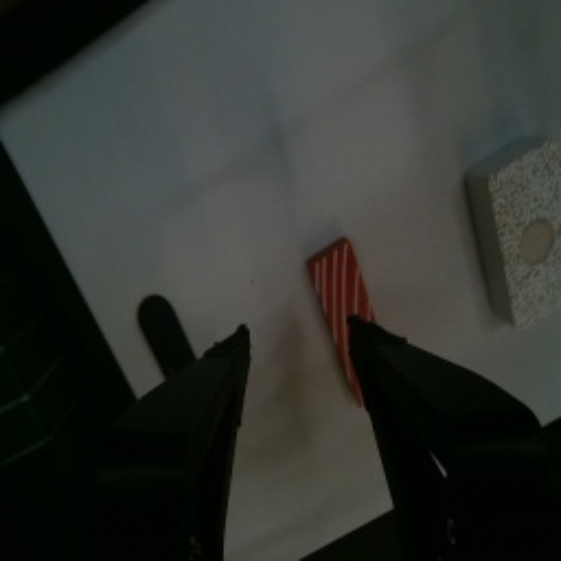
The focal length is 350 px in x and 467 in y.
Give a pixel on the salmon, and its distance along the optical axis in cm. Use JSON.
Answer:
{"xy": [340, 296], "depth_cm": 18.7}

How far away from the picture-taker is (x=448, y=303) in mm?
193

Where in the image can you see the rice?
(522, 231)

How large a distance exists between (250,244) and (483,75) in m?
0.130

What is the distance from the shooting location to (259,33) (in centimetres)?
15.7

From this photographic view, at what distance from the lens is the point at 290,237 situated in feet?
0.591

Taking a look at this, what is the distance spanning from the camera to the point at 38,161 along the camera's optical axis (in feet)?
0.546

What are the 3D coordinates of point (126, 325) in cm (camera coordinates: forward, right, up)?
(18.9, -8.6, -1.8)

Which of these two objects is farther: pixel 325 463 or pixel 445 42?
pixel 325 463

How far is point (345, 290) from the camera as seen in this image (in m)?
0.186

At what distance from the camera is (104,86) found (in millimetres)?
160

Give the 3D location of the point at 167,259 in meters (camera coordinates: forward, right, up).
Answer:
(0.180, -0.060, 0.009)

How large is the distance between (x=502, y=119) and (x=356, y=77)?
0.077 meters

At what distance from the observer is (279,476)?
0.715ft

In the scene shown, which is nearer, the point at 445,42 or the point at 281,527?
the point at 445,42

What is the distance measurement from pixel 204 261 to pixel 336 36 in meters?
0.104

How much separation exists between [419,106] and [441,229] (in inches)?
1.94

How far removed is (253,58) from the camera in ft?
0.523
